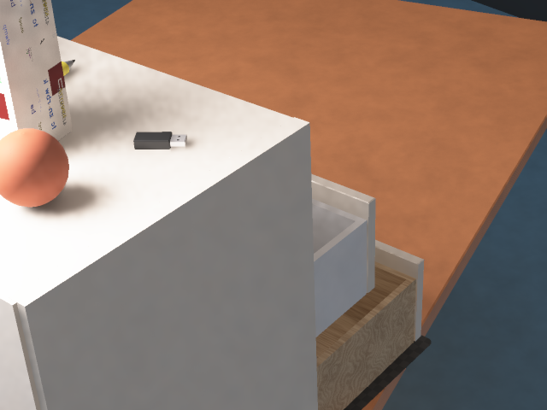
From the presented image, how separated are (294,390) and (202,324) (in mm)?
188

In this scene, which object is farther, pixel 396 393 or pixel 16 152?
pixel 396 393

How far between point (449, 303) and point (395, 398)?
33.0cm

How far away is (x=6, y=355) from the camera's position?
709 millimetres

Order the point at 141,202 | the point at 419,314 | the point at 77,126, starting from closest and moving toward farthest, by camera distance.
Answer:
the point at 141,202 < the point at 77,126 < the point at 419,314

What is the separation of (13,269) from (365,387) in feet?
1.831

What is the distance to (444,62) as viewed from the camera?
1883 millimetres

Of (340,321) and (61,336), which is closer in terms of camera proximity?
(61,336)

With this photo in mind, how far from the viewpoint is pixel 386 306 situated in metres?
1.135

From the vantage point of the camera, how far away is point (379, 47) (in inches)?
76.78

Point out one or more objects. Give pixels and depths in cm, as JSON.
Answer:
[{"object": "ball", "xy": [32, 167], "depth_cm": 73.0}]

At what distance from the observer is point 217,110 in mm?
880

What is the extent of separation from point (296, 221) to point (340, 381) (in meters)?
0.285

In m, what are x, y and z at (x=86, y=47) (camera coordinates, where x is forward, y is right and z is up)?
(1.000, -0.179, 0.151)

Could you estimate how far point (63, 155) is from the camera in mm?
750

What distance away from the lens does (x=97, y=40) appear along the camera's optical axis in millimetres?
2033

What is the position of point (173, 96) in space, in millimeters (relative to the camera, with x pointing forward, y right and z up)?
(904, -87, 94)

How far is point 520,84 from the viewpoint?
5.904ft
